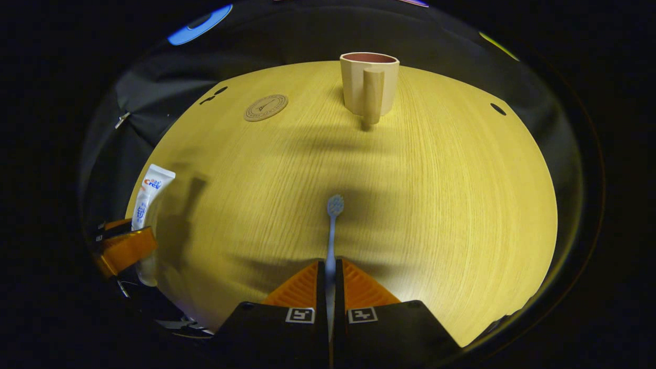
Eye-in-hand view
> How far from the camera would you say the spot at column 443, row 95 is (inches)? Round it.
~10 in.
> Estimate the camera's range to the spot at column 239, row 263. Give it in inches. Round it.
~6 in.
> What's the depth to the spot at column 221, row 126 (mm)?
~268 mm.
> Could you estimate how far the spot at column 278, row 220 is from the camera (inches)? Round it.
~6 in.
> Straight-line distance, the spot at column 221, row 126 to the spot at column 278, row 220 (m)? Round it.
~0.26 m.
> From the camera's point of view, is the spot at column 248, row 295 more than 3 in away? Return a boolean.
True
